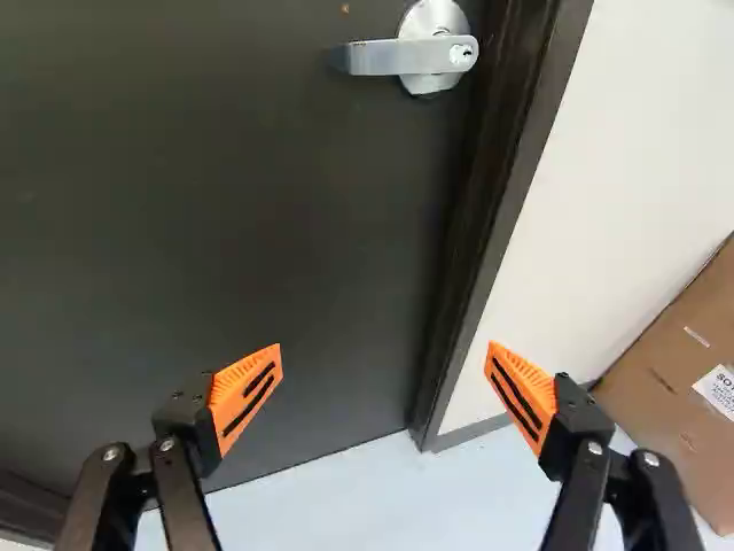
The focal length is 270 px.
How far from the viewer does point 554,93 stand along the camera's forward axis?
0.27 metres

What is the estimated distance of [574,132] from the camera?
1.049 ft

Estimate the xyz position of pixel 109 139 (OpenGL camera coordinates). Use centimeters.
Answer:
(-26.9, 15.0, -26.7)

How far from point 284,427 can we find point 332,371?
0.772 feet

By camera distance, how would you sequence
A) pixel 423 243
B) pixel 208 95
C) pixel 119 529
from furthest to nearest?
pixel 423 243, pixel 208 95, pixel 119 529

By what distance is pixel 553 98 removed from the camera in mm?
275

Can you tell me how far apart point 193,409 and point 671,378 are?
112.4 centimetres

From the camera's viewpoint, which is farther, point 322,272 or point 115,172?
point 322,272

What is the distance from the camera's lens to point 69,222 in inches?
11.82

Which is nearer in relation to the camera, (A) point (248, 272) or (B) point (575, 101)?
(B) point (575, 101)

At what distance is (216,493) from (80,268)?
0.80 metres

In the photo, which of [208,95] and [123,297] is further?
[123,297]

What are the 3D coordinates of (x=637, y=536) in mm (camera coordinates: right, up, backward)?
(89, -85, -87)

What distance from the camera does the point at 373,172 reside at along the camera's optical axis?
1.187 feet

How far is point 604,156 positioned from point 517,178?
5.55 inches

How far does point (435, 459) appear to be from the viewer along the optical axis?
2.861 ft

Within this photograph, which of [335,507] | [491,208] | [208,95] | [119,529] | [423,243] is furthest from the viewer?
[335,507]

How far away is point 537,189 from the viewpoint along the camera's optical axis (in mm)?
358

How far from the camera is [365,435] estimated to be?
876mm

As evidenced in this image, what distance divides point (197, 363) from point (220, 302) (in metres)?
0.15

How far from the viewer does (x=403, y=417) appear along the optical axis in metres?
0.86

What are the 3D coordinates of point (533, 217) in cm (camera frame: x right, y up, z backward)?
(22.4, 10.0, -38.7)

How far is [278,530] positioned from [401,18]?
1.09m
